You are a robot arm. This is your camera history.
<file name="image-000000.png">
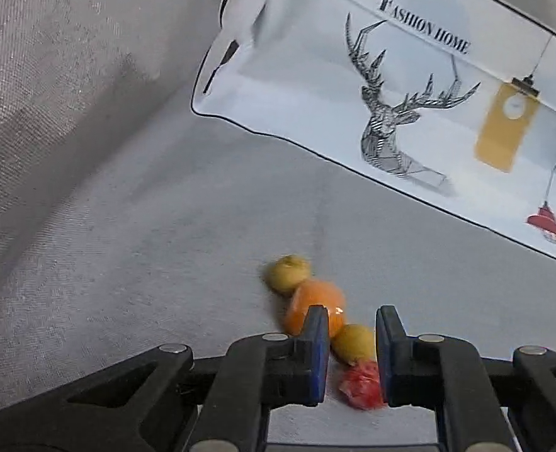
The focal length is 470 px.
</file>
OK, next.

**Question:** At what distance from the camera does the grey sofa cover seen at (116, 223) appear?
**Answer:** 29.1 cm

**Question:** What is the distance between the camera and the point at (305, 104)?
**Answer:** 52.2 cm

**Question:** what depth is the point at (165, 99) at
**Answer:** 33.3 cm

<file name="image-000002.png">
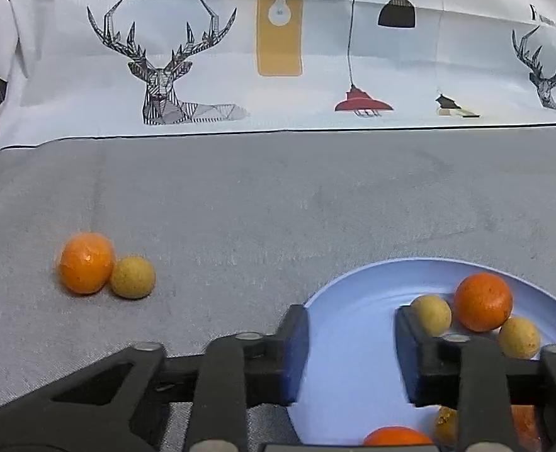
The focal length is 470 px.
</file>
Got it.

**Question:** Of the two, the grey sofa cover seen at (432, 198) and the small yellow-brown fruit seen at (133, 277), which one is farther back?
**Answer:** the grey sofa cover

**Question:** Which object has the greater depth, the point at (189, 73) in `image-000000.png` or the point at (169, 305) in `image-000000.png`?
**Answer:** the point at (189, 73) in `image-000000.png`

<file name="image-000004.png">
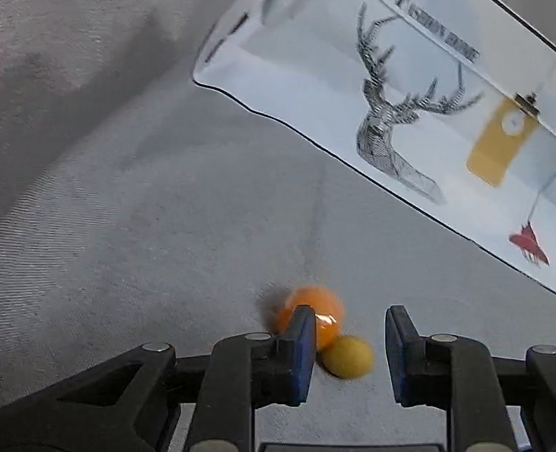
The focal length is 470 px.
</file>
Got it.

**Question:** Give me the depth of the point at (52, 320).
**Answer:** 19.8 cm

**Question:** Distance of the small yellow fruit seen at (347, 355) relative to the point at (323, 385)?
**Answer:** 2.3 cm

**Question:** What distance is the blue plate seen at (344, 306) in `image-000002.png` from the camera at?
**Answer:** 27.6 cm

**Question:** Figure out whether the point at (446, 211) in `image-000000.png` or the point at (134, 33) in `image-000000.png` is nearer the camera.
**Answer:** the point at (134, 33) in `image-000000.png`

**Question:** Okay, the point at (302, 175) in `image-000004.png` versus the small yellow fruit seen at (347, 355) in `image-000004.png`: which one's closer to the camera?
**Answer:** the small yellow fruit seen at (347, 355) in `image-000004.png`

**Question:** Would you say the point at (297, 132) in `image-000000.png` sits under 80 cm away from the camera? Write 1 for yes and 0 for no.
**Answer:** 1

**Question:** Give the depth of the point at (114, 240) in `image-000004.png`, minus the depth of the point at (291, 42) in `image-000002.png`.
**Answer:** -34.0 cm

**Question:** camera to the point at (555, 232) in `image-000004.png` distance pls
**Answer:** 58.5 cm

